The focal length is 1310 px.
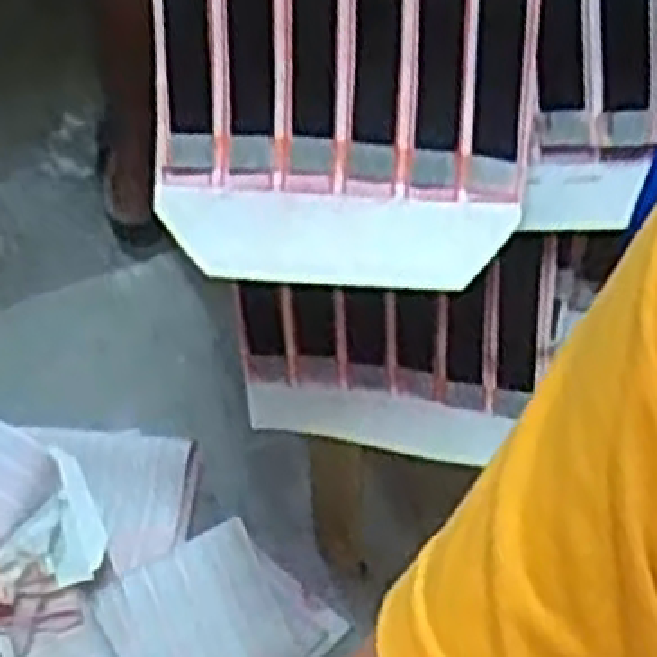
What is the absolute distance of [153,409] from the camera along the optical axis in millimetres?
1513

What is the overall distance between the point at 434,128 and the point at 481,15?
0.066 meters

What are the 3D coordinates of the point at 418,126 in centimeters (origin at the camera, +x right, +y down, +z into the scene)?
(5.1, -11.2, 74.9)

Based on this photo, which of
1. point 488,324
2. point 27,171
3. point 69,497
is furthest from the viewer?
point 27,171

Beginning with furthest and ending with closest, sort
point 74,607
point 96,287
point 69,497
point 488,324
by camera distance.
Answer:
1. point 96,287
2. point 69,497
3. point 74,607
4. point 488,324

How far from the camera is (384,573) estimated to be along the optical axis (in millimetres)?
1346

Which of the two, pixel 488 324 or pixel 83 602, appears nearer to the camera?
pixel 488 324

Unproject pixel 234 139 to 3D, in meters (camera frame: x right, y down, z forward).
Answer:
(-0.053, -0.107, 0.766)

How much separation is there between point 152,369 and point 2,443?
25.9 cm

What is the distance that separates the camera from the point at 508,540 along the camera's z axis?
31.6 cm

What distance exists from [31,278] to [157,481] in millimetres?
490

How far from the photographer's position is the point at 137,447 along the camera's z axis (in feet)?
4.517

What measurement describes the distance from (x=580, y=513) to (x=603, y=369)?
0.034m

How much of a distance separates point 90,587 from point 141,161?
0.756m

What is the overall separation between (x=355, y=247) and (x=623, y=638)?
47.4 centimetres

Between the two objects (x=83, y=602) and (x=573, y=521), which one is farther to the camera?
(x=83, y=602)

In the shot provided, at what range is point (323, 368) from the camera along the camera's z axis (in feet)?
2.907

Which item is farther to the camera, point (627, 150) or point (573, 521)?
point (627, 150)

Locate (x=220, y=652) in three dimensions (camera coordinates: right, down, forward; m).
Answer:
(-0.104, 0.311, 1.233)

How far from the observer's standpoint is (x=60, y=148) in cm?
187.6

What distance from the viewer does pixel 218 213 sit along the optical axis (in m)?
0.762

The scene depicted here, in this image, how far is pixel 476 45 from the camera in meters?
0.740

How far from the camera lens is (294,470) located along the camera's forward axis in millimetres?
1382
